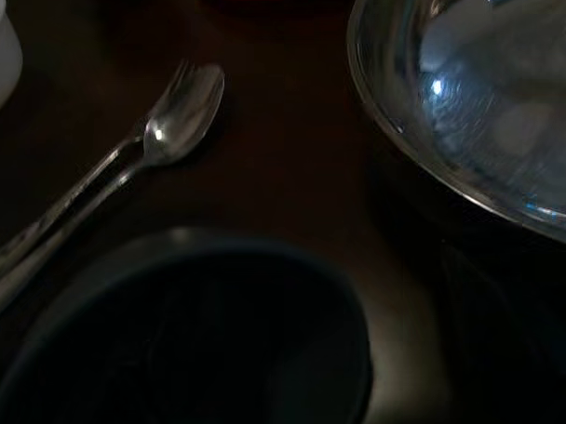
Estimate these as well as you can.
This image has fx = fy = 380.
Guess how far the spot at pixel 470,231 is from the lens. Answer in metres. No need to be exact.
0.10 metres
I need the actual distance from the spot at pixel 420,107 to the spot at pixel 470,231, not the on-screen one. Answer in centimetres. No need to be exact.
6 centimetres
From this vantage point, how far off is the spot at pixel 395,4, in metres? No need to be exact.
0.14 metres
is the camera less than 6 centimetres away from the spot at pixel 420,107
No
